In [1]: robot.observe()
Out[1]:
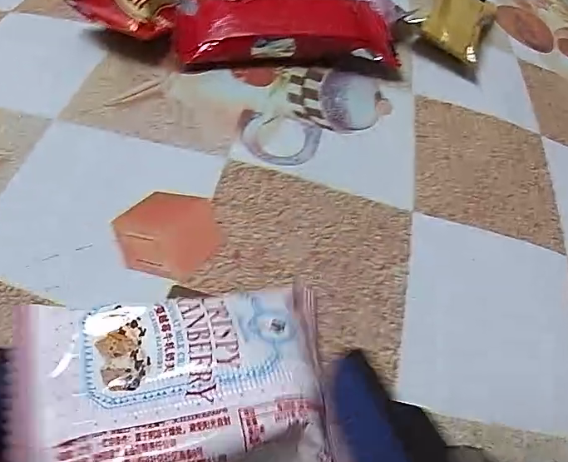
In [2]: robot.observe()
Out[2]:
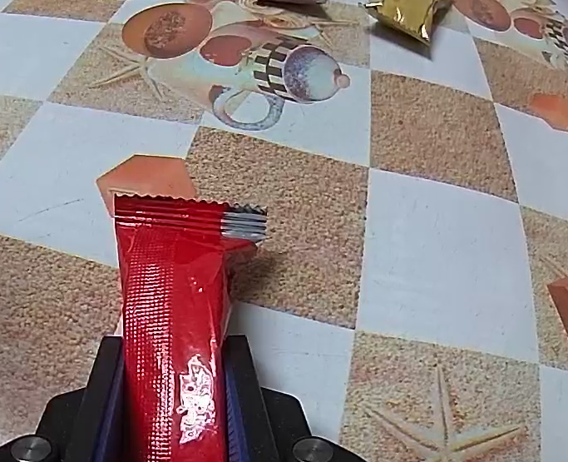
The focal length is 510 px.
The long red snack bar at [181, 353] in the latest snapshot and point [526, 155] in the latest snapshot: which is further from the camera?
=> point [526, 155] in the latest snapshot
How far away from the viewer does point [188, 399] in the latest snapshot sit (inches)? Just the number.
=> 3.8
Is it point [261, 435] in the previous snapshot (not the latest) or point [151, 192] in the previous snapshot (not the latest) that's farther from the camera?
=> point [151, 192] in the previous snapshot (not the latest)
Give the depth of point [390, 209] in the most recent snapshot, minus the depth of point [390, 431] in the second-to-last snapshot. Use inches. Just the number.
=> 3.2
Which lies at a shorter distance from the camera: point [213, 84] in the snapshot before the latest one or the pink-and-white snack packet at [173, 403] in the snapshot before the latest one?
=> pink-and-white snack packet at [173, 403] in the snapshot before the latest one
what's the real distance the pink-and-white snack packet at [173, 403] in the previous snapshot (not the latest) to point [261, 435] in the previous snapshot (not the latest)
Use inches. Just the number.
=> 0.7
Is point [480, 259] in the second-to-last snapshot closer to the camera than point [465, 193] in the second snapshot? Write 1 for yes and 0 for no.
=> 1
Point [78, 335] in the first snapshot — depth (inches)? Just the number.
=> 4.0
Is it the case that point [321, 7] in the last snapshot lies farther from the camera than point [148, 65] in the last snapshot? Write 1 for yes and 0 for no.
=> 1
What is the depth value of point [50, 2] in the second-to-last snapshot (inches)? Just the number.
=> 8.3
